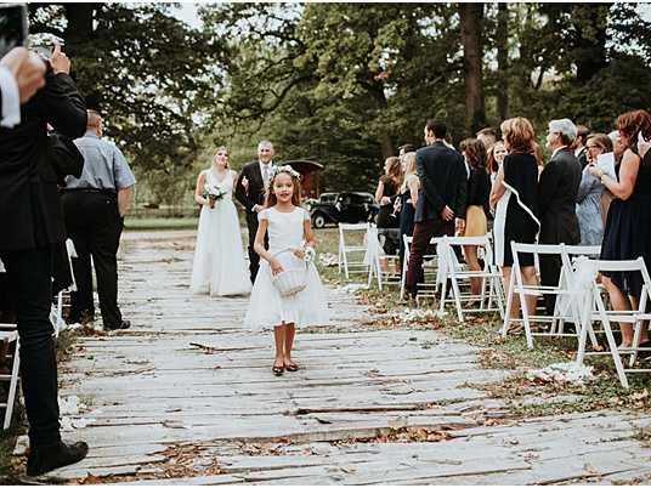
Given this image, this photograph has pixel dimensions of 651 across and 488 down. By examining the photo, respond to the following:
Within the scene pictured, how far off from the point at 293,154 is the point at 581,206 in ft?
96.2

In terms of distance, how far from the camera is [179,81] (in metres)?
28.4

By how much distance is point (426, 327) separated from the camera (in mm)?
8181

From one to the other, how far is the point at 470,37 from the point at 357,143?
50.5 ft

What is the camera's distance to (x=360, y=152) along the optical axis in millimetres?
38221

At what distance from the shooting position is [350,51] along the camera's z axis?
24.6 meters

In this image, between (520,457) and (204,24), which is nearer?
(520,457)

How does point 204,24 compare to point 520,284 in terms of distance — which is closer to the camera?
point 520,284

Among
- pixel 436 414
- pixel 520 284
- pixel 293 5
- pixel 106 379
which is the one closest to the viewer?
pixel 436 414

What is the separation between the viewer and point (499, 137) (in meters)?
23.0

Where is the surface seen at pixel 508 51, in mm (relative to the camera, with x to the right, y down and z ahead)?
(5407, -5695, 25492)

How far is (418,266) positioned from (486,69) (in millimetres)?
18175

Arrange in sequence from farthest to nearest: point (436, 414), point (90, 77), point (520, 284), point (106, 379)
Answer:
point (90, 77) → point (520, 284) → point (106, 379) → point (436, 414)

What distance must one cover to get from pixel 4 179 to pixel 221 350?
353cm

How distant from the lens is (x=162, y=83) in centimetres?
2860

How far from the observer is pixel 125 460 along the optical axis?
420 cm

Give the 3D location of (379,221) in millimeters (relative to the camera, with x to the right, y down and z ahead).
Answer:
(730, -304, 11642)

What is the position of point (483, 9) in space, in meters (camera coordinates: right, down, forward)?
(4.65, -6.90, 25.30)

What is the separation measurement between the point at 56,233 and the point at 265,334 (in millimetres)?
3913

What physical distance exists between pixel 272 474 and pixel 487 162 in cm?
624

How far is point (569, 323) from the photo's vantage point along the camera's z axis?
7.95 metres

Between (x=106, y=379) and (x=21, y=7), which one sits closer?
(x=21, y=7)

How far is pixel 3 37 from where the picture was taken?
3162mm
